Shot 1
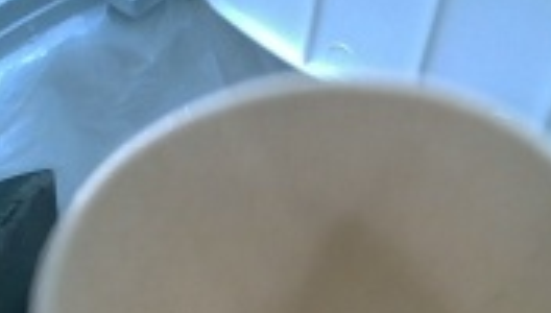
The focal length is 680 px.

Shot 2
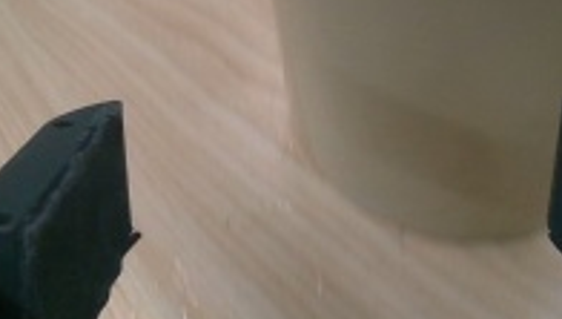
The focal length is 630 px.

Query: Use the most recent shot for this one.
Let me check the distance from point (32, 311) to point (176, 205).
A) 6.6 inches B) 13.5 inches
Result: A
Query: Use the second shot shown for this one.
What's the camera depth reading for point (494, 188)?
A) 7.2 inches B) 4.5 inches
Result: A
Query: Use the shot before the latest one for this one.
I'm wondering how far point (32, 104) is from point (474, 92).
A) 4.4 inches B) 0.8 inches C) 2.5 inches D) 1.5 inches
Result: A
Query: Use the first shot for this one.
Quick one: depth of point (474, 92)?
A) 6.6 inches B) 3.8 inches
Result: A
